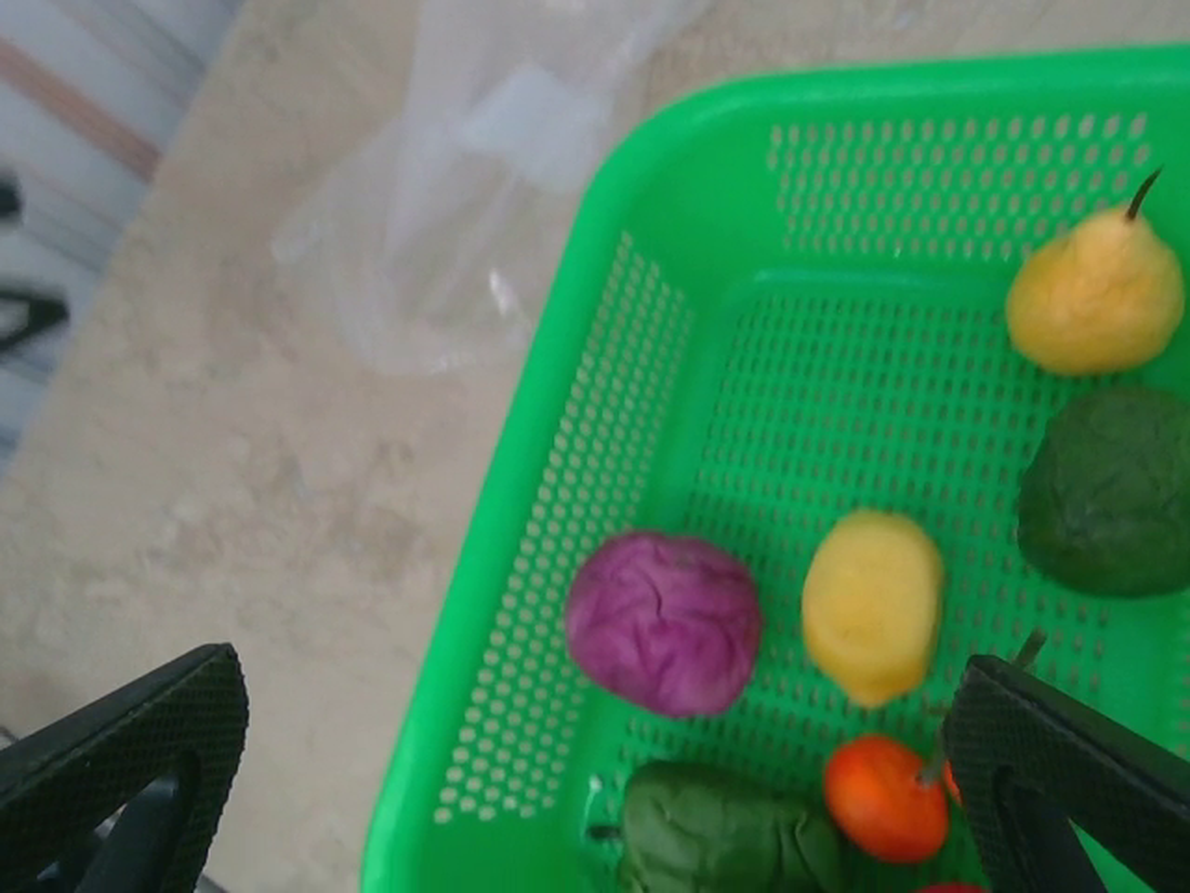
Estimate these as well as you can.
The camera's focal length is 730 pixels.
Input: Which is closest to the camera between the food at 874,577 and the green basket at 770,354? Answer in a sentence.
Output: Of the food at 874,577 and the green basket at 770,354, the shallower in depth is the food.
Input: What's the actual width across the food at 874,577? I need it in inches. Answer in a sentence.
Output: The width of the food at 874,577 is 1.8 in.
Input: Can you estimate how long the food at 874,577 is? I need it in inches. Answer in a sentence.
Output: The overall length of the food at 874,577 works out to 2.7 in.
